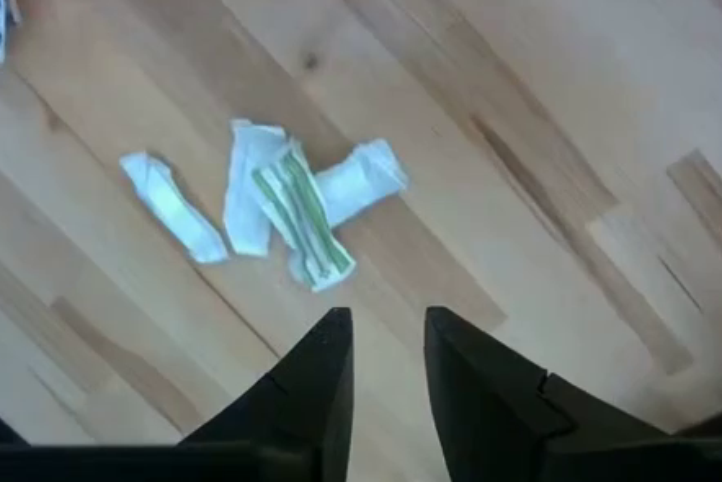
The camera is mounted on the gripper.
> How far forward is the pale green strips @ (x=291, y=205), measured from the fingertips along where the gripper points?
About 101 mm
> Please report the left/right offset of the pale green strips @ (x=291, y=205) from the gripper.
Left 34 mm
